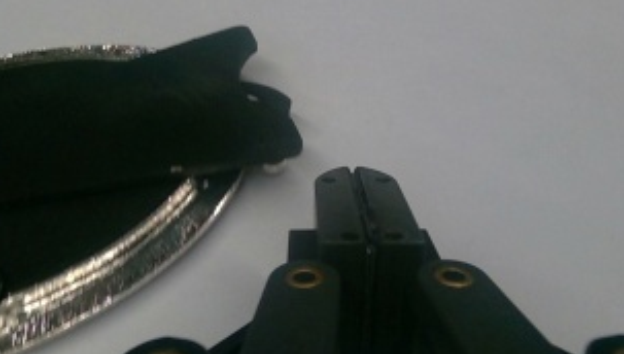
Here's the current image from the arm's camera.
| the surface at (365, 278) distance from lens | 7.7 cm. |
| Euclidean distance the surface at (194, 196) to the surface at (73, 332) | 5.1 cm. |
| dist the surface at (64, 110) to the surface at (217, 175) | 5.8 cm. |
